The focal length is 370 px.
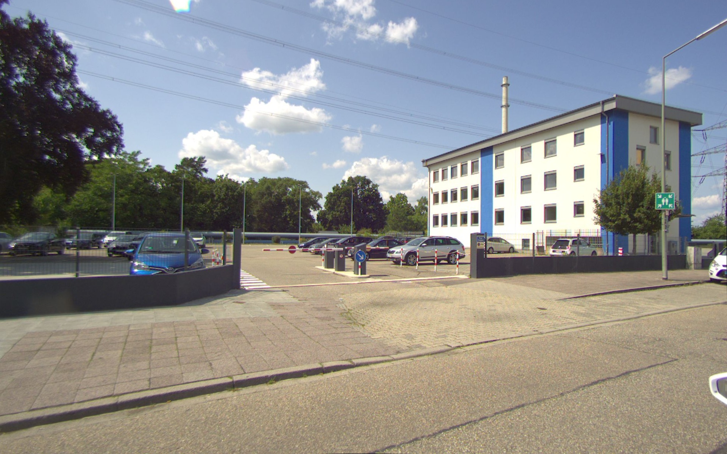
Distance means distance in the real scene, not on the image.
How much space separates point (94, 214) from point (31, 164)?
55.1m

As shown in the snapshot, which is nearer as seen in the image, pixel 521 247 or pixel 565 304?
pixel 565 304

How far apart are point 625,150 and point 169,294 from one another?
117 feet

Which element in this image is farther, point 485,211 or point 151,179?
point 151,179

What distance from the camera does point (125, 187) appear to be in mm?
63486

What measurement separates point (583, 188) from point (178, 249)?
33.5 meters

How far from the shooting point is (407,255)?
19.6 meters

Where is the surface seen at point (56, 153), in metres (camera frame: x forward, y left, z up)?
(19.52, 16.23, 3.86)

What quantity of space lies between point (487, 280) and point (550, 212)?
28262 millimetres

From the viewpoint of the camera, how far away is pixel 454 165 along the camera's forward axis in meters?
48.4

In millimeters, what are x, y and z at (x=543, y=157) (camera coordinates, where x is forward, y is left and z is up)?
(35959, -17076, 6664)

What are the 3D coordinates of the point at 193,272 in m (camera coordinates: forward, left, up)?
(8.11, 3.75, -0.91)

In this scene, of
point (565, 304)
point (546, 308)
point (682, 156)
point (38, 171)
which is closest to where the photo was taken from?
point (546, 308)

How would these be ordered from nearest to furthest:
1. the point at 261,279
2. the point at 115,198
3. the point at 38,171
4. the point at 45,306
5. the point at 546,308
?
the point at 45,306
the point at 546,308
the point at 261,279
the point at 38,171
the point at 115,198

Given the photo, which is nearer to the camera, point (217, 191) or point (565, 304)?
point (565, 304)

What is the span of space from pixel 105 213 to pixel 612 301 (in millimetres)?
75866

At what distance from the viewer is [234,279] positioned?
9.97 metres

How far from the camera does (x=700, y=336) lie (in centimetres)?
612

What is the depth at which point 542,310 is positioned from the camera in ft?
26.8

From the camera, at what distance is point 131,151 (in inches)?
2754

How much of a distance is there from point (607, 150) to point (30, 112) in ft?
123

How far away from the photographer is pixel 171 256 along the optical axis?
9231mm

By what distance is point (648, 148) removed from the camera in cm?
3250
